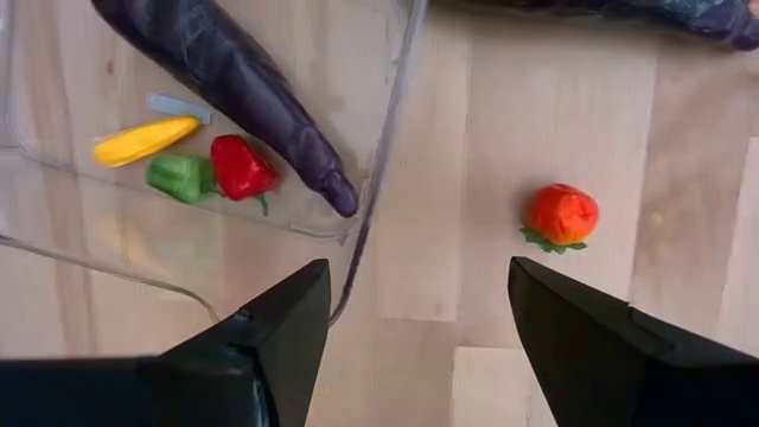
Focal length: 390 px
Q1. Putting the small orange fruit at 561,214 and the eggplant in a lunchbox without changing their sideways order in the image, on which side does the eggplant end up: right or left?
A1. left

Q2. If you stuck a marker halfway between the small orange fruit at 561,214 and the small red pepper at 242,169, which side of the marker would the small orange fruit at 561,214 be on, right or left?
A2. right

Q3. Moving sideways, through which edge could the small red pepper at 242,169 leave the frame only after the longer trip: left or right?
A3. right

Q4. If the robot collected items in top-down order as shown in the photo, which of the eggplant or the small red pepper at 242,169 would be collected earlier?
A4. the eggplant

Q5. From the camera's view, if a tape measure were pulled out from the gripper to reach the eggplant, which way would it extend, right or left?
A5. left

